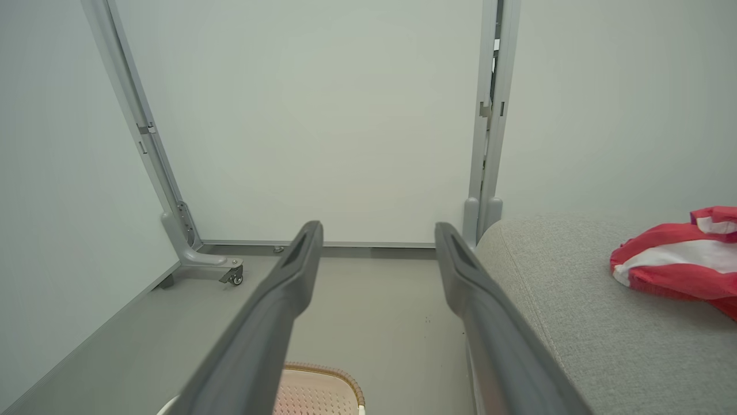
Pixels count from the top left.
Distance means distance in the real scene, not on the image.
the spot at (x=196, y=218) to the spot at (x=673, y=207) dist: 57.4 in.
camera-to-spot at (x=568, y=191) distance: 29.8 in.
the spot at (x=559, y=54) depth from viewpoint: 25.0 in.
